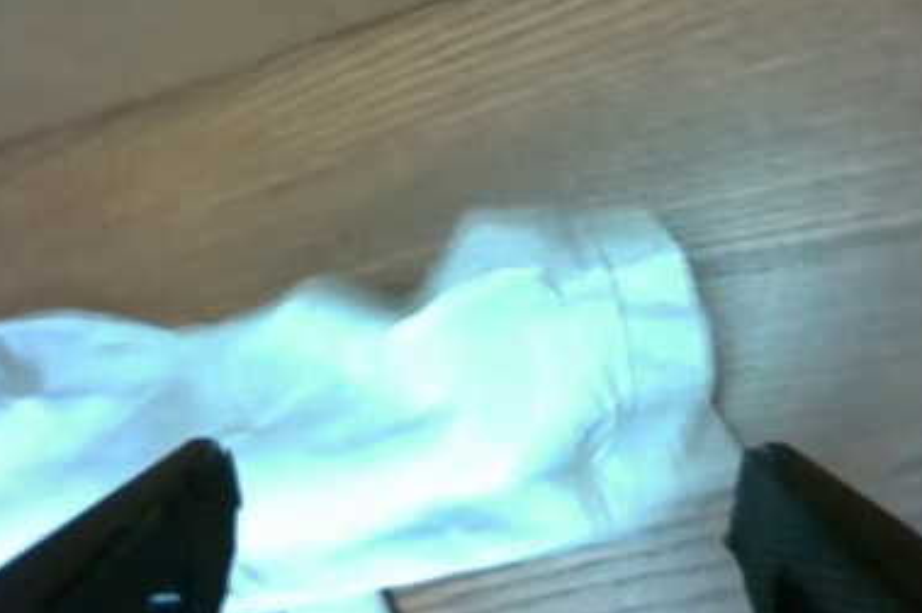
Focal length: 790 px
Approach-axis distance from fingertips to the cloth at (x=468, y=429), please.
[A] 283 mm
[B] 627 mm
[C] 422 mm
[D] 191 mm
D

How far do I need to slide sideways to line up with the cloth at (x=468, y=429)? [mm]
Left: 8 mm

